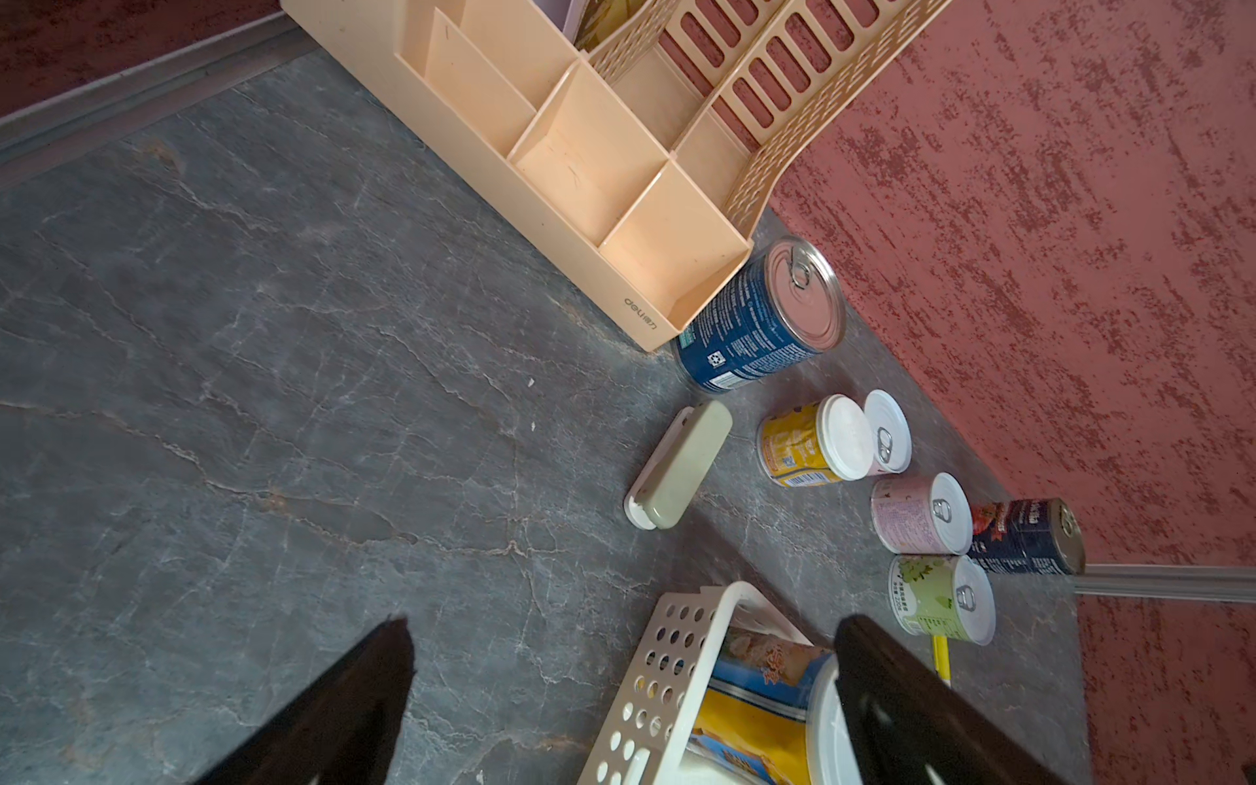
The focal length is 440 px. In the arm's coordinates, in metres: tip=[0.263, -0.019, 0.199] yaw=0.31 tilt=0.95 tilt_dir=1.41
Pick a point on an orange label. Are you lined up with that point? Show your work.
Orange label: pixel (795, 464)
Spot straight below the gripper: (442, 589)
Offset right in the picture ≈ 0.271 m
Offset up in the picture ≈ 0.084 m
Picture right, in the arm's axes = (cos(yaw), sin(yaw)) = (cos(0.31), sin(0.31)) = (0.952, 0.305)
Picture up, in the arm's axes = (-sin(yaw), cos(yaw)) = (-0.305, 0.952)
Move = offset right · picture right + offset up · picture up = 0.271 · (0.952, 0.305) + 0.084 · (-0.305, 0.952) = (0.232, 0.163) m
Target = tip + move = (0.263, -0.019) + (0.232, 0.163) = (0.495, 0.144) m
Length of the move = √(0.232² + 0.163²) = 0.284 m
Lined up (within 0.02 m)? 0.284 ≥ 0.02, so no
